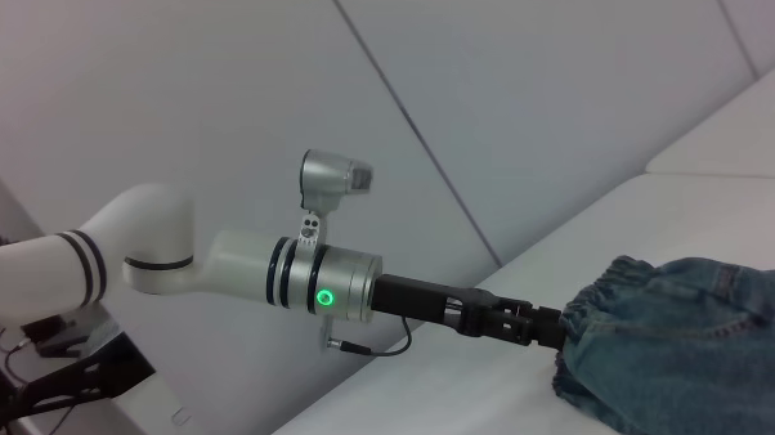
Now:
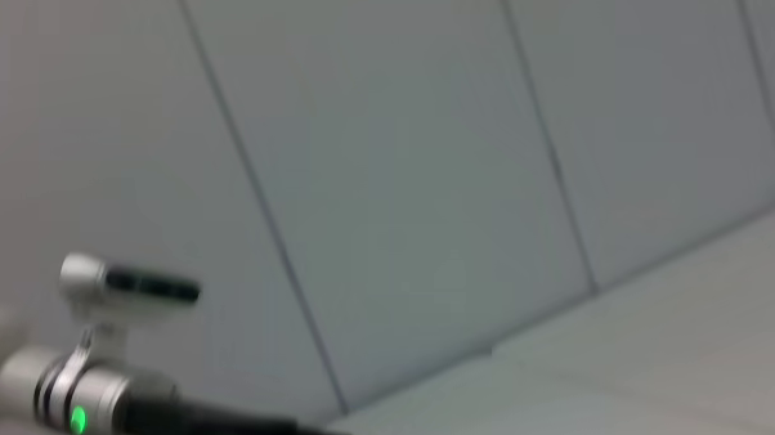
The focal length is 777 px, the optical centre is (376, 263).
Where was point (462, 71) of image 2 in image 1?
out of view
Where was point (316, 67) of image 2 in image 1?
out of view
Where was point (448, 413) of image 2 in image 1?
[610, 243]
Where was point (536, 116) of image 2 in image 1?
out of view
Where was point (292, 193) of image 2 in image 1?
[399, 52]
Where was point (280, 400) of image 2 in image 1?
[433, 265]
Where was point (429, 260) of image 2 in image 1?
[559, 88]
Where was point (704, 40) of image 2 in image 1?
out of view
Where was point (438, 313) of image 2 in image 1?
[579, 143]
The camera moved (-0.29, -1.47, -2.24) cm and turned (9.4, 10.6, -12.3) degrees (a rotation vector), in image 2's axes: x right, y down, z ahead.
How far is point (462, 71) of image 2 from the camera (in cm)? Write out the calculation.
Same point in image 1: out of view, so can't triangulate
Depth by eye ≈ 88.5 cm
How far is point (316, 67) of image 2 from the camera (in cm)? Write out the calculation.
Same point in image 1: out of view, so can't triangulate
Depth by eye ≈ 82.4 cm
